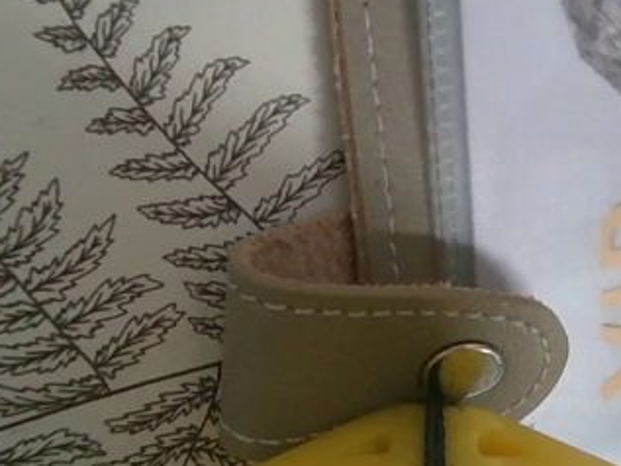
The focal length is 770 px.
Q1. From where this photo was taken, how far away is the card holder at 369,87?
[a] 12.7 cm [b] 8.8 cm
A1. b

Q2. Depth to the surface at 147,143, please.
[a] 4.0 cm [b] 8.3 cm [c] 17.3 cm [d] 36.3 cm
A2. b

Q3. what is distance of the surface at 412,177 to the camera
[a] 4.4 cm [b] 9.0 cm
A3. b

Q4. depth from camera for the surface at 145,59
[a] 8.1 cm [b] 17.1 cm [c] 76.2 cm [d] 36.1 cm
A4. a

